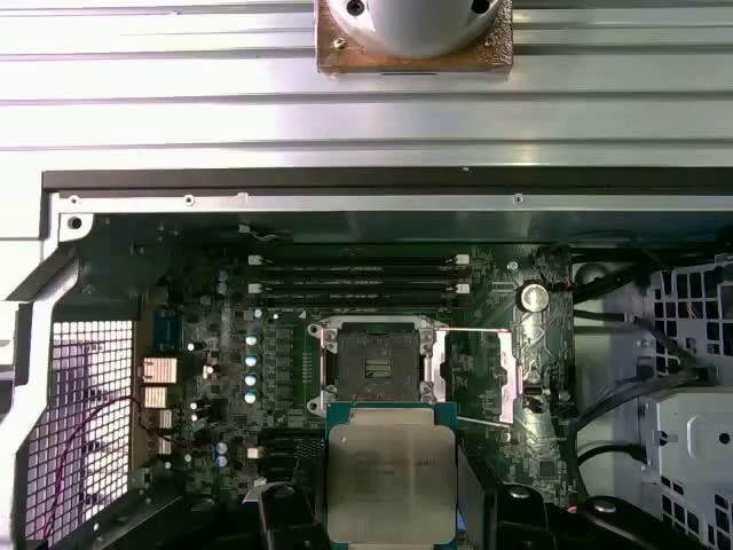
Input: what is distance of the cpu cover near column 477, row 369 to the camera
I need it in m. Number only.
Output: 0.329
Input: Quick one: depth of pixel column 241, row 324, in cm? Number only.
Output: 33.5
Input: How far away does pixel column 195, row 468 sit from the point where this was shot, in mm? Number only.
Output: 326
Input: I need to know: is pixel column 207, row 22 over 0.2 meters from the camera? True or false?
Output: true
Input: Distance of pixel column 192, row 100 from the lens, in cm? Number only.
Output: 36.3
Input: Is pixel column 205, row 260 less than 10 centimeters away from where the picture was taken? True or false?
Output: false
